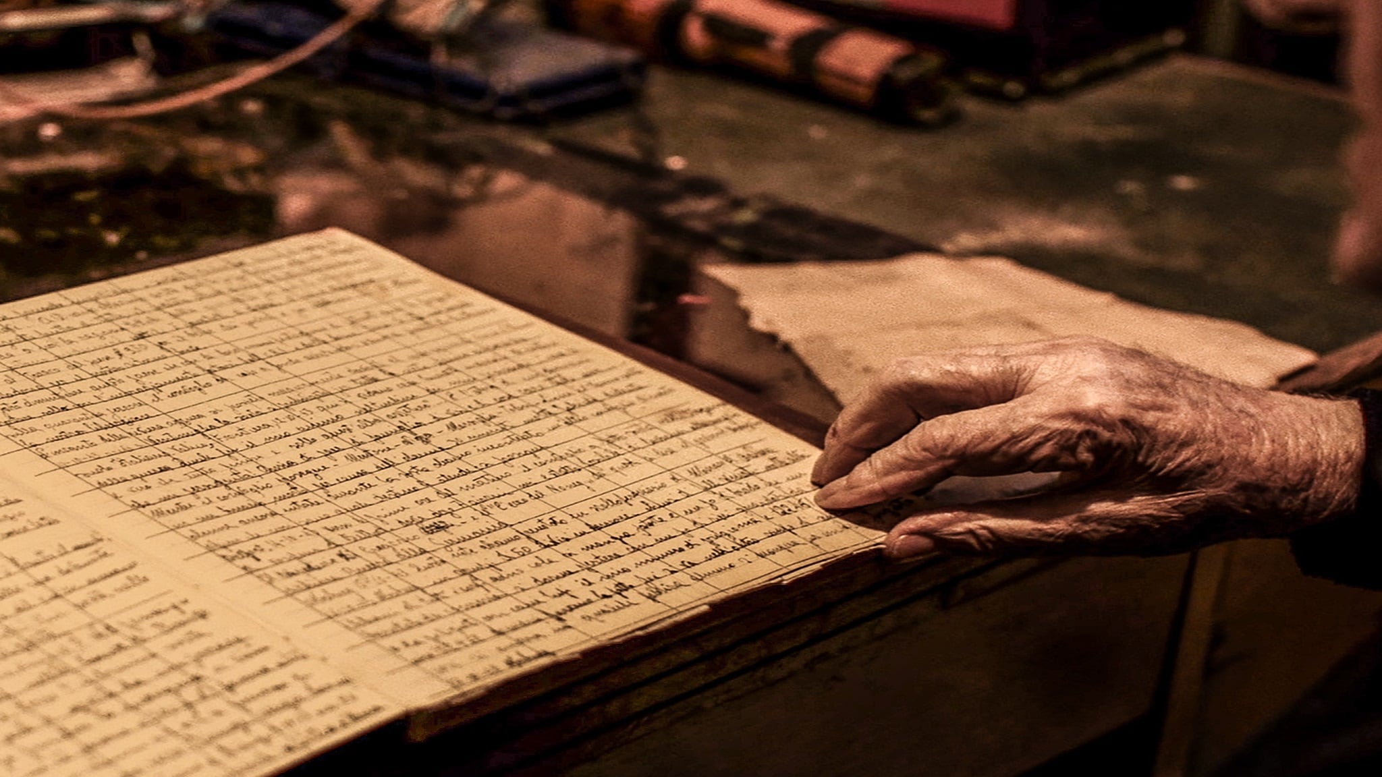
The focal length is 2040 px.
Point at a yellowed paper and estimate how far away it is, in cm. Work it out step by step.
Pixel: (963, 315)
Opposite edges: (709, 271), (1312, 354)
Apparent size = √((1312 − 709)² + (354 − 271)²) = 609 px
Real size ≈ 24.0 cm
Distance = focal length × real size / apparent size = 2040 × 24.0 / 609 = 80.4 cm
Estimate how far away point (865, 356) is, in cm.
75.7
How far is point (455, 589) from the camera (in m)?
0.573
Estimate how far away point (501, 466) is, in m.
0.634
